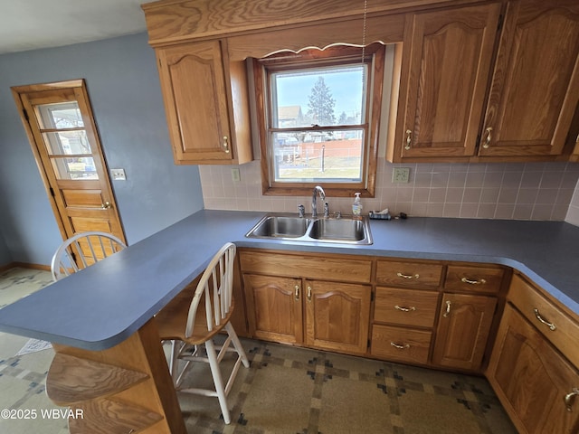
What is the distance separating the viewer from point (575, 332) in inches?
34.0

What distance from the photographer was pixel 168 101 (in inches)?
62.1

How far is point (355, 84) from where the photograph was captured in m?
1.69

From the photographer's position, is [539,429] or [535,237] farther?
[535,237]

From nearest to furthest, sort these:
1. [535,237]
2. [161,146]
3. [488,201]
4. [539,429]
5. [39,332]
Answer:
[39,332] → [539,429] → [535,237] → [488,201] → [161,146]

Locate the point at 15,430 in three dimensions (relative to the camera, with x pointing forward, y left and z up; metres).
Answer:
(1.32, 1.51, -1.18)

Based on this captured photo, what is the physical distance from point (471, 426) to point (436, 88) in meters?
1.78

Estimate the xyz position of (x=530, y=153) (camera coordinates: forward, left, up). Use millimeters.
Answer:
(1271, -1281, 339)

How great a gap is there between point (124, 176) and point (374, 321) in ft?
8.28

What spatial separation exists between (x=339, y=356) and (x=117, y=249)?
88.6 inches

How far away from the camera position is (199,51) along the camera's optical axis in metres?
1.45

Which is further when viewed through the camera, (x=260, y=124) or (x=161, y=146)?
(x=161, y=146)

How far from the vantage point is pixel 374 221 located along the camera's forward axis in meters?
1.71

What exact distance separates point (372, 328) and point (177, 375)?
1302mm

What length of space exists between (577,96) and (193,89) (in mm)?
2038

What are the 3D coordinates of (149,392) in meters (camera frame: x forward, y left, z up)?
(1.01, 0.59, -0.75)

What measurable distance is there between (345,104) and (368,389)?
1888 millimetres

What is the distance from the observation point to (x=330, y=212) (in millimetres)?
1910

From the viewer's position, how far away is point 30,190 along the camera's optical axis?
263cm

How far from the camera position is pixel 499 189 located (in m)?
1.59

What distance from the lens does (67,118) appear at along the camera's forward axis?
91.4 inches

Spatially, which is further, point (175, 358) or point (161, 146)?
point (161, 146)

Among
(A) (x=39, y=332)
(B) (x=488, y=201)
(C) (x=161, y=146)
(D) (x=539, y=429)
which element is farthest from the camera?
(C) (x=161, y=146)
